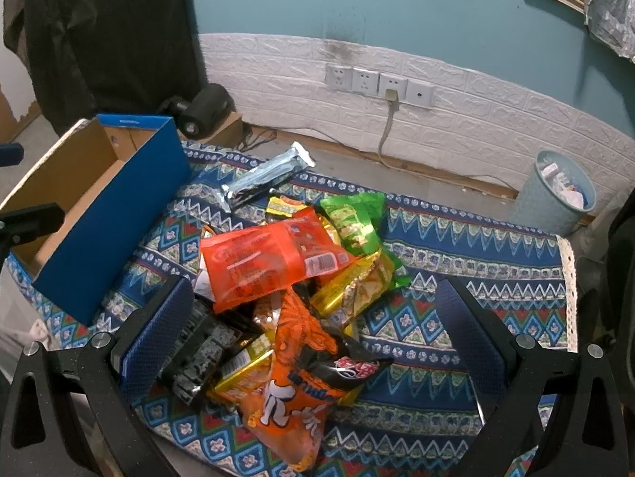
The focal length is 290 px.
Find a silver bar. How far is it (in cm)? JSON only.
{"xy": [264, 176], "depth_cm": 40.7}
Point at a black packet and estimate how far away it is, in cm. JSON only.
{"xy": [201, 357], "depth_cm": 20.9}
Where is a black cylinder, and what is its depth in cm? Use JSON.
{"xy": [201, 114], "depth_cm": 91.5}
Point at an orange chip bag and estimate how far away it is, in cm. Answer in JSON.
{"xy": [302, 392], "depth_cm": 15.8}
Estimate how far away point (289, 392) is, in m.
0.161
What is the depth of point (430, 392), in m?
0.245
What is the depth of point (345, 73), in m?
0.835
